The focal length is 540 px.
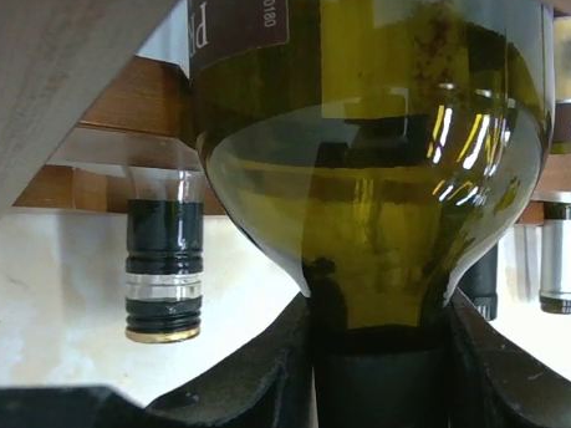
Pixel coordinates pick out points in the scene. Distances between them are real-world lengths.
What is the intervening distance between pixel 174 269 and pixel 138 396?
7.0 centimetres

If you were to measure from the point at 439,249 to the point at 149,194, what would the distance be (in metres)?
0.14

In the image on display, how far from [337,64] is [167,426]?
6.4 cm

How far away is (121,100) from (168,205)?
108mm

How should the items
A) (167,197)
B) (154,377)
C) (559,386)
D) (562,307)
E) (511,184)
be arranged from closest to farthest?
(559,386) < (511,184) < (167,197) < (154,377) < (562,307)

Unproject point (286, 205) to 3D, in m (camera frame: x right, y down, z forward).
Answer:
(0.001, -0.001, 0.100)

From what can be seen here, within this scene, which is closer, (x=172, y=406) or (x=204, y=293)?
(x=172, y=406)

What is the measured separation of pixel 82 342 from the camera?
242mm

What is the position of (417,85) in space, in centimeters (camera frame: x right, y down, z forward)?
(2.2, -2.2, 8.8)

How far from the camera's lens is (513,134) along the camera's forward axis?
0.308 feet

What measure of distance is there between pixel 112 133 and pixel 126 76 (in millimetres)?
12

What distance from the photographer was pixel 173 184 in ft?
0.71

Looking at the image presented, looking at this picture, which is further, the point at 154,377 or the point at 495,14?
the point at 154,377

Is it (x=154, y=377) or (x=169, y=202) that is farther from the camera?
(x=154, y=377)

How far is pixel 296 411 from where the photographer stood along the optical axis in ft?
0.31

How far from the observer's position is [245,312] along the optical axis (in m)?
0.28

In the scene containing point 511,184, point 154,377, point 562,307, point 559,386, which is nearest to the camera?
point 559,386

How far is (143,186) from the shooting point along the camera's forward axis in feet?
0.71

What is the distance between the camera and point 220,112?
0.10 meters

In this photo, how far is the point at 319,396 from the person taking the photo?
0.365 feet

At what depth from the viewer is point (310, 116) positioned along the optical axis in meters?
0.09

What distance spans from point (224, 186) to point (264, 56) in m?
0.03

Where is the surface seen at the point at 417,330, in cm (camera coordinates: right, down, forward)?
(2.7, 2.4, 10.6)
